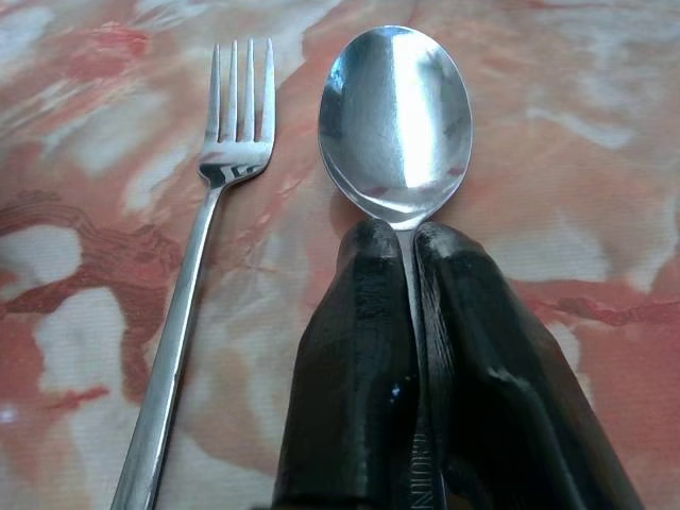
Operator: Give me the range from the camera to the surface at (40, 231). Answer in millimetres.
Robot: 133 millimeters
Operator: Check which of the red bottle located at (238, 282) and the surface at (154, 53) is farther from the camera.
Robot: not in the image
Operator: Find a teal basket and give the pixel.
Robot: teal basket not visible
